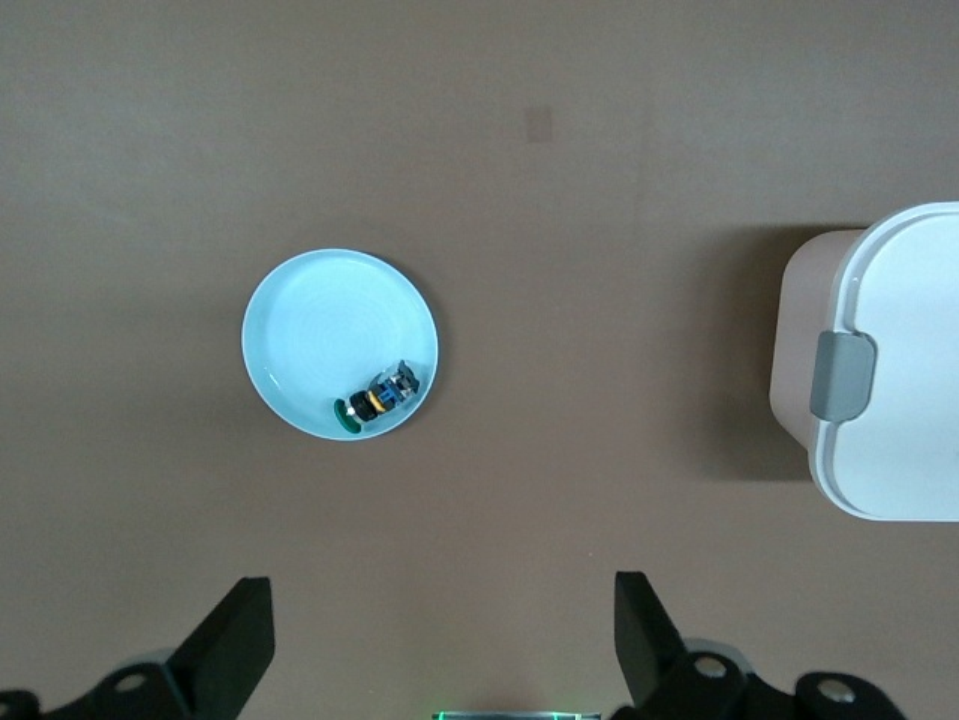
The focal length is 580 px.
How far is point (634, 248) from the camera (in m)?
0.539
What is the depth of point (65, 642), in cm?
65.6
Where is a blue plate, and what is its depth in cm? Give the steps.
Position in the image: (334, 315)
Edge pixels: (269, 274), (409, 414)
Apparent size = √((409 − 269)² + (414 − 274)²) = 198 px
Actual size ≈ 18.4 cm
Distance = focal length × actual size / apparent size = 580 × 18.4 / 198 = 53.9 cm
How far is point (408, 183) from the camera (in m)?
0.526
